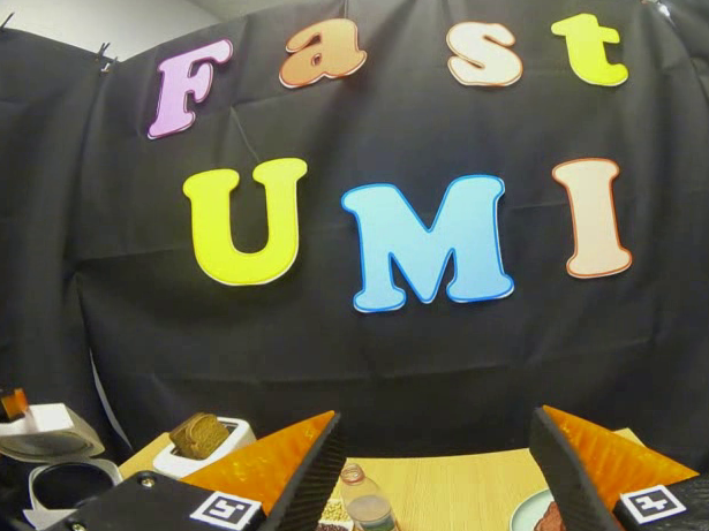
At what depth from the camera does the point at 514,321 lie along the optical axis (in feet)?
2.371

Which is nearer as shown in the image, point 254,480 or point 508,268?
point 254,480

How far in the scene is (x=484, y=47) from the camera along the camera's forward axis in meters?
0.740

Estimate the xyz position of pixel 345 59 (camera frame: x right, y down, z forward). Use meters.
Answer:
(-0.052, -0.584, 0.803)

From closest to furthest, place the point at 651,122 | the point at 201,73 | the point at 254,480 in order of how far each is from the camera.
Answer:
the point at 254,480
the point at 651,122
the point at 201,73

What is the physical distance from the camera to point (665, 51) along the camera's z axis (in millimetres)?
580

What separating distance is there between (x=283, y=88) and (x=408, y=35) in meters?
0.356

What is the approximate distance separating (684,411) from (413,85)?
1.136 metres

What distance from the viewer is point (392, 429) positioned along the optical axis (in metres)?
0.792

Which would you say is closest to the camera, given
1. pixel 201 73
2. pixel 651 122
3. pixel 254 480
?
pixel 254 480

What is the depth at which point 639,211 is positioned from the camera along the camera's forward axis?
2.118 ft

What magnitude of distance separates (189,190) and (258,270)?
0.995ft

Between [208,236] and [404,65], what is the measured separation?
666mm

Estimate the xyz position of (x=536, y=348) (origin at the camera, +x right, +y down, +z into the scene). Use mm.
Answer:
(384, 208, 709)

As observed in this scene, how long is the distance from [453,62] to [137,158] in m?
0.897

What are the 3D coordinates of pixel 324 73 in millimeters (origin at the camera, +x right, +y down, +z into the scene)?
(-100, -536, 809)

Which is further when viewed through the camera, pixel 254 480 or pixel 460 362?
pixel 460 362

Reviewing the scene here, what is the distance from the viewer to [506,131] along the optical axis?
2.381 feet

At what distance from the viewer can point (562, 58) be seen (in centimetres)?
69.4

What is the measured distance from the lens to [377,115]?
30.98 inches

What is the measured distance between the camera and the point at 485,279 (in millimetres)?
736

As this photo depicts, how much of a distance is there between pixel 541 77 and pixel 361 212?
578 mm
